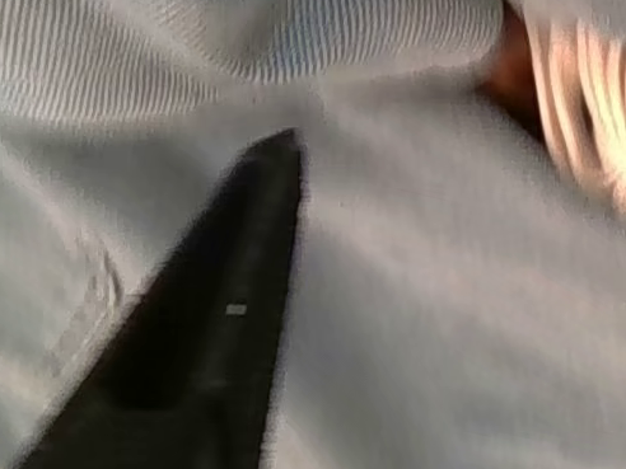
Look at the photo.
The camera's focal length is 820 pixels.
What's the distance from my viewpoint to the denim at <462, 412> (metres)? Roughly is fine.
~0.24m
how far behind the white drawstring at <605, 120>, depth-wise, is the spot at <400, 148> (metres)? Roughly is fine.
~0.04m
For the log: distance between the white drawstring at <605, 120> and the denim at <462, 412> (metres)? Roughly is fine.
~0.11m
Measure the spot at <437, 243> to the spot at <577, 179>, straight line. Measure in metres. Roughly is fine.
~0.05m
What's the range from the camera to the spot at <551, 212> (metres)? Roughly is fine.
~0.18m
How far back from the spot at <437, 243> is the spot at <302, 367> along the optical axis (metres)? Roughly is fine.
~0.04m
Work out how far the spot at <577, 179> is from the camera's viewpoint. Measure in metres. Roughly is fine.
~0.17m
